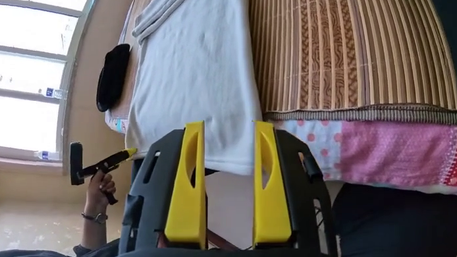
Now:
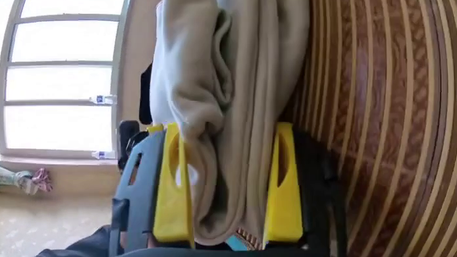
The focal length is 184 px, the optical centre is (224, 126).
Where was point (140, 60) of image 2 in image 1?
[96, 56]
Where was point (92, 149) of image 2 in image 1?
[35, 149]
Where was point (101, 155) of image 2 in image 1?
[44, 155]
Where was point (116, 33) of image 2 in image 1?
[74, 29]
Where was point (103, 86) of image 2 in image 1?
[54, 81]
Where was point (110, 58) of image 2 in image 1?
[65, 53]
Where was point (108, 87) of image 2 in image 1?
[59, 82]
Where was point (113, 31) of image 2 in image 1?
[72, 26]
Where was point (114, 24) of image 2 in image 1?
[74, 20]
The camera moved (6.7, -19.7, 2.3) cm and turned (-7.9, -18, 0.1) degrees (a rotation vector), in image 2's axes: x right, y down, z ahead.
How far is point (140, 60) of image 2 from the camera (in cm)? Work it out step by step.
Match in image 1: (96, 56)
Lens distortion: too large to triangulate
Depth by eye ≈ 133.7 cm
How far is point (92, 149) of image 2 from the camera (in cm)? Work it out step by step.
Match in image 1: (35, 149)
Lens distortion: too large to triangulate
Depth by eye ≈ 145.9 cm
